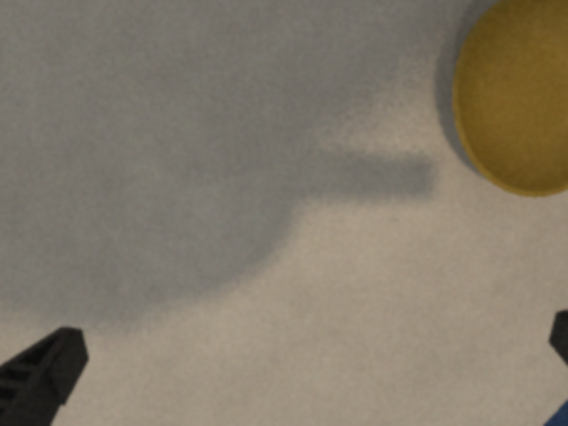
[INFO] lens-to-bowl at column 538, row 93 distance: 22.8 centimeters.
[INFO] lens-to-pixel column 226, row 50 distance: 22.7 centimeters.
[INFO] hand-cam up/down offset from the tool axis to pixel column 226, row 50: 5.6 centimeters up.
